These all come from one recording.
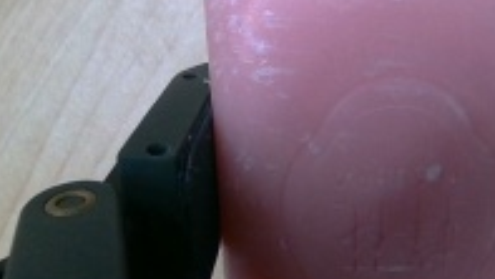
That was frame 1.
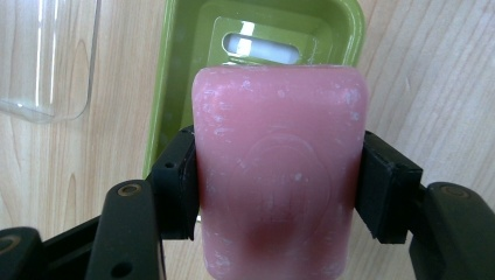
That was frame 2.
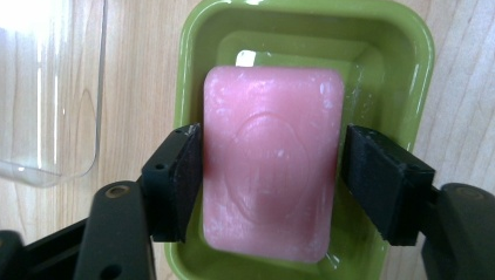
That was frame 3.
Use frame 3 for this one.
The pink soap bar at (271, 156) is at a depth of 3.1 in.
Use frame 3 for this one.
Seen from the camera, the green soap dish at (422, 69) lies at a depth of 3.3 in.
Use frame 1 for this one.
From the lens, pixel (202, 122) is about 3.3 in away.
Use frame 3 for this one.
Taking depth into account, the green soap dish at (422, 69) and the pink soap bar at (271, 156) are 2.3 in apart.
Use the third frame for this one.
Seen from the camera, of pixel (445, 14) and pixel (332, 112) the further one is pixel (445, 14).
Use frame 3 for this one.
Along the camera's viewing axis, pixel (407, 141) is 3.3 in out.
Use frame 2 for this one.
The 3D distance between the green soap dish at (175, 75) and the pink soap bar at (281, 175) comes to 3.3 in.
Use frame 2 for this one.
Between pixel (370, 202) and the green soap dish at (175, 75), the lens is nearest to pixel (370, 202).
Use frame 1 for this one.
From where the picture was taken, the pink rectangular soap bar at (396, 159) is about 2.9 in away.
